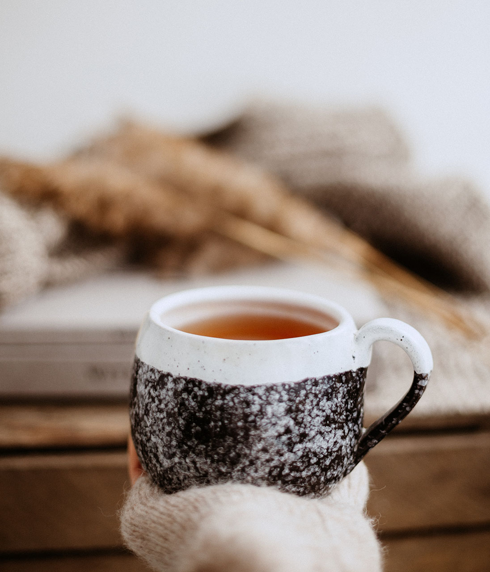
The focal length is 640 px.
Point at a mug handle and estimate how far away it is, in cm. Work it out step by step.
Position in the image: (420, 373)
Edge pixels: (356, 463), (399, 320)
Span in pixels = sqrt((399 - 356)^2 + (463 - 320)^2) = 149 px
Actual span ≈ 5.9 cm
Depth = focal length * actual span / span in pixels = 640 * 5.9 / 149 = 25.3 cm
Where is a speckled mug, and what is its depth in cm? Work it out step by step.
Position in the image: (258, 393)
Edge pixels: (130, 405), (425, 384)
Span in pixels = sqrt((425 - 130)^2 + (405 - 384)^2) = 296 px
Actual span ≈ 11.2 cm
Depth = focal length * actual span / span in pixels = 640 * 11.2 / 296 = 24.2 cm
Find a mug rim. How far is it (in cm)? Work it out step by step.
Position in the image: (248, 296)
Edge pixels: (151, 305), (349, 314)
Span in pixels = sqrt((349 - 151)^2 + (314 - 305)^2) = 198 px
Actual span ≈ 8.9 cm
Depth = focal length * actual span / span in pixels = 640 * 8.9 / 198 = 28.8 cm
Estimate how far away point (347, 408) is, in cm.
25.2
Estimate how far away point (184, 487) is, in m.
0.251
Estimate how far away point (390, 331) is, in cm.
25.4
